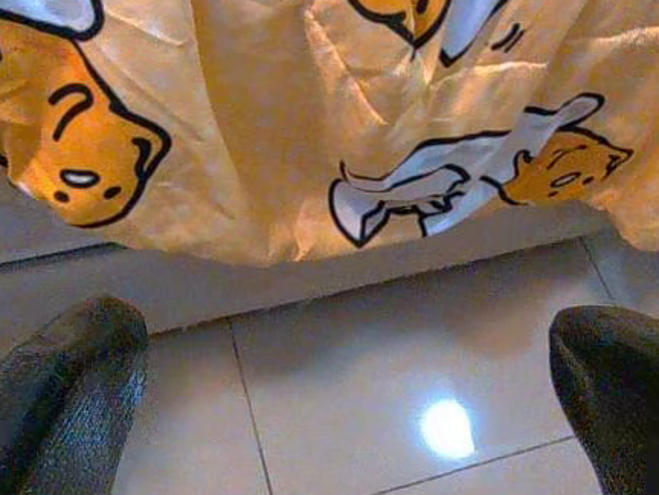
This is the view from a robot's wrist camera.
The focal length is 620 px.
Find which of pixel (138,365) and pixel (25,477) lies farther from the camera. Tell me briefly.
As for pixel (138,365) and pixel (25,477), the farther away is pixel (138,365).
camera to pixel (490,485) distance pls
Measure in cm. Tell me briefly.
Along the camera's viewing axis, pixel (490,485) is 75.5 centimetres out.
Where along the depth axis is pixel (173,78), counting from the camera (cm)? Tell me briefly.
From the lens, pixel (173,78) is about 34.9 centimetres away.
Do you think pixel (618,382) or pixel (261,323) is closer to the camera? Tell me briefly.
Measured from the camera, the closer of pixel (618,382) and pixel (261,323) is pixel (618,382).
